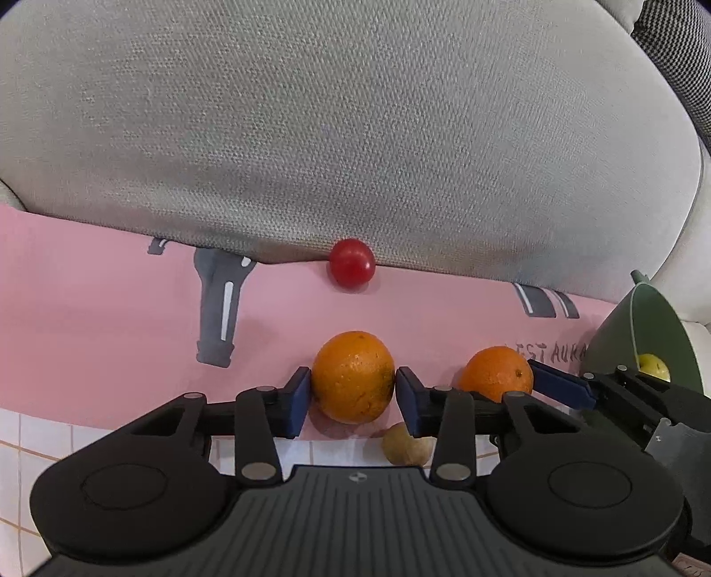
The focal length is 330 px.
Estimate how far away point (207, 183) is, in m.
0.183
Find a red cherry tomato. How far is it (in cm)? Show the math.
Position in the image: (351, 259)
Endpoints: (349, 239), (355, 287)
Apparent span = sqrt((355 - 349)^2 + (287 - 239)^2) = 48 px
Actual span: about 3.3 cm
Distance from the camera = focal length * actual span / apparent span = 330 * 3.3 / 48 = 22.7 cm
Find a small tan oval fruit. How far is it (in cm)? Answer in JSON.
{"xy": [403, 449], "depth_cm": 15.5}
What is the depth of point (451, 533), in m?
0.044
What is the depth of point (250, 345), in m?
0.171
